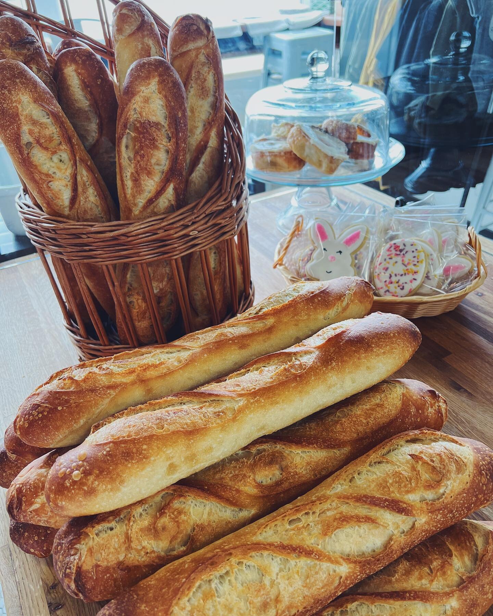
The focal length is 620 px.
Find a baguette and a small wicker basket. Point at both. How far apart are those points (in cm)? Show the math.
Baguette: pixel (235, 491), depth ≈ 64.6 cm
Small wicker basket: pixel (415, 300), depth ≈ 88.7 cm
Gap across the image ≈ 32.2 cm
Depth gap = 88.7 - 64.6 = 24.1 cm
Straight-line distance = sqrt(gap across the image^2 + depth gap^2) = sqrt(32.2^2 + 24.1^2) = 40.2 cm
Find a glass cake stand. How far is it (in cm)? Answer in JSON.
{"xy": [321, 185], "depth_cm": 114.5}
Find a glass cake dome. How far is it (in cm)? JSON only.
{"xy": [317, 130], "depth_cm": 115.0}
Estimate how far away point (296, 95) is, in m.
1.23
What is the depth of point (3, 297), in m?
1.07
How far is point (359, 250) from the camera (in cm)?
96.5
